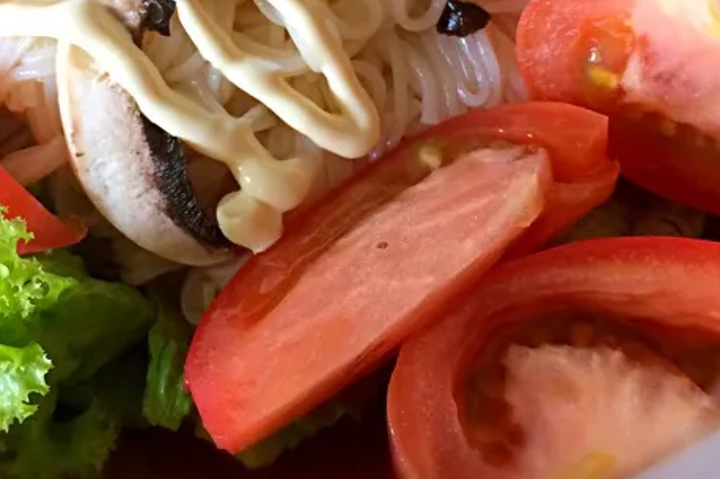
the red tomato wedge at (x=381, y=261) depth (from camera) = 0.254 meters
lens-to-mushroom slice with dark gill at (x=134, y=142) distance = 0.261 meters
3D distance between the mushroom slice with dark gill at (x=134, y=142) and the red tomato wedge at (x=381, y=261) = 0.038 meters
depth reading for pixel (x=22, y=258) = 0.258 meters
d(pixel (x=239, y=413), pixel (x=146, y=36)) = 0.054 meters
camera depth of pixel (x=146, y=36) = 0.267 meters
